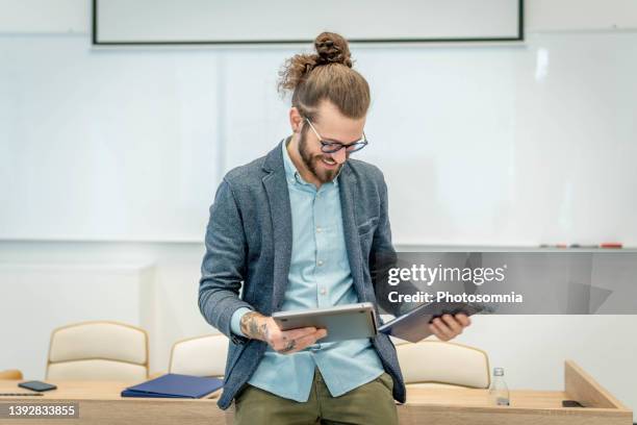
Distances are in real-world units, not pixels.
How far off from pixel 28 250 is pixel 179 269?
0.92 m

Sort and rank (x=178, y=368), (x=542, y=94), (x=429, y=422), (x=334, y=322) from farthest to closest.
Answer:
(x=542, y=94)
(x=178, y=368)
(x=429, y=422)
(x=334, y=322)

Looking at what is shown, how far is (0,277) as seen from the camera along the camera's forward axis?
14.6ft

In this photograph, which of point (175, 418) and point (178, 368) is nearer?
point (175, 418)

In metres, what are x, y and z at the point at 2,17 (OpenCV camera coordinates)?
(-1.88, -1.16, 4.54)

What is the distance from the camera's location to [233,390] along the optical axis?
1.88 m

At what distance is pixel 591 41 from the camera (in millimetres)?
4258

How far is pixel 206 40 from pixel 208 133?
1.78ft

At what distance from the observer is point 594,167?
426cm

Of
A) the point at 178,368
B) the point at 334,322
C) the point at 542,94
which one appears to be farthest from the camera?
the point at 542,94

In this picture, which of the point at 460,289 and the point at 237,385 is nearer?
the point at 237,385

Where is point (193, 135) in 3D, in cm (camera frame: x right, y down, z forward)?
(-73, -45, 447)

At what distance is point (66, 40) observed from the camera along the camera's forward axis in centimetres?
450

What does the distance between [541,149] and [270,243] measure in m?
2.79

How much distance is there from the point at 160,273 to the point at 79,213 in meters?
0.60

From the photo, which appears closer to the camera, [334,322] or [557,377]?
[334,322]

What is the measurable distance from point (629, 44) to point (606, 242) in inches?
43.5

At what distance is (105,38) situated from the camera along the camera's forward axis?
176 inches

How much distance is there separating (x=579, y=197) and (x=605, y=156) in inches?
10.5

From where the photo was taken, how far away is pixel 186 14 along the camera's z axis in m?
4.44

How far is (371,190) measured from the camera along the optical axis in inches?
81.6

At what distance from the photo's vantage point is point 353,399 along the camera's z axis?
1855 mm

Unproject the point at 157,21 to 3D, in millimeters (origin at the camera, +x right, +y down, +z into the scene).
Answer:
(-938, -1114, 4453)
